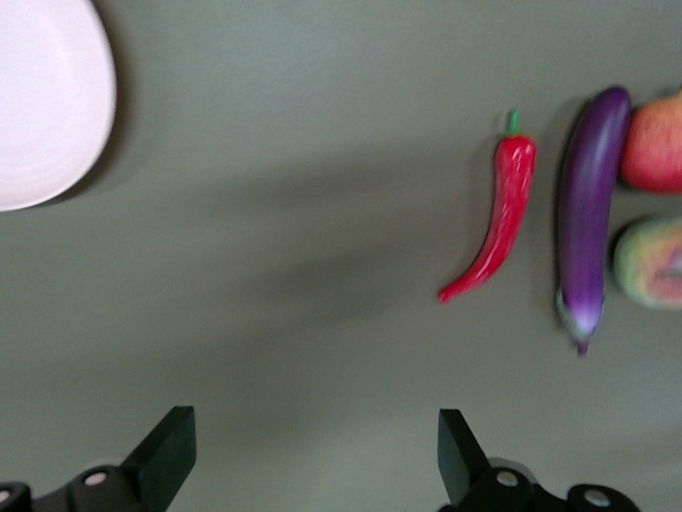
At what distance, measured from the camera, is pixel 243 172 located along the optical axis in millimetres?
330

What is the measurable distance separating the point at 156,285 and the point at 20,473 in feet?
0.817

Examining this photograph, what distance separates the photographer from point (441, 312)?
1.291ft

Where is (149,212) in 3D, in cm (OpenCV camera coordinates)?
(-15.8, -3.9, 33.3)

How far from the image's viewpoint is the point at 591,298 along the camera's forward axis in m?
0.372

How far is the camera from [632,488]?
1.660 ft

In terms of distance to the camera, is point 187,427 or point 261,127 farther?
point 261,127

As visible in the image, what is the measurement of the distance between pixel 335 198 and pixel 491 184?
0.447 ft

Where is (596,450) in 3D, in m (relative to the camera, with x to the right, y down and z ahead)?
(0.294, 0.222, 0.478)

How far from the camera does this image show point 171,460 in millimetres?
129

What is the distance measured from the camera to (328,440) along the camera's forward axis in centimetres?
43.1

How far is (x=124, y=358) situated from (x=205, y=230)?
146mm

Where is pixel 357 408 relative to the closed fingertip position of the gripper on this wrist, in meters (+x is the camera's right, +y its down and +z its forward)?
(0.024, 0.088, 0.256)

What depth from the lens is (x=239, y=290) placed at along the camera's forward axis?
36.4 centimetres

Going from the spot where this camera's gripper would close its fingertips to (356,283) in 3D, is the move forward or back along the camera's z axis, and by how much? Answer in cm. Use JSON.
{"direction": "forward", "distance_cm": 20.9}

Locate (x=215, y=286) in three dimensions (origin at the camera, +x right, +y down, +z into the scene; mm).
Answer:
(-112, 22, 360)

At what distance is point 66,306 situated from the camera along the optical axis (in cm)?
35.2

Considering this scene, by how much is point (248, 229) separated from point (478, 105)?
0.214 metres

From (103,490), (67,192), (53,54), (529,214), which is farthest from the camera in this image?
(529,214)

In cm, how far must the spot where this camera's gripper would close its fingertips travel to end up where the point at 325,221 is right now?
21.0

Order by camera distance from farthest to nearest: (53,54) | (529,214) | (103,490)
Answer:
(529,214) > (53,54) > (103,490)

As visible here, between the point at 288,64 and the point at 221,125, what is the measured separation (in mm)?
68

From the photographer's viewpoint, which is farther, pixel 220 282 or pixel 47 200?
pixel 220 282

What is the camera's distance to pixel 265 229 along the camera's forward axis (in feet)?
1.141

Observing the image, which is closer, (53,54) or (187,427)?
(187,427)

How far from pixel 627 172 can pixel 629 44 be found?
0.102 m

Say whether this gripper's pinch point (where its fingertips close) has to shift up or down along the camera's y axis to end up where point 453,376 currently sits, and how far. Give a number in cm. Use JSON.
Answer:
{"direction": "down", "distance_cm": 5.5}
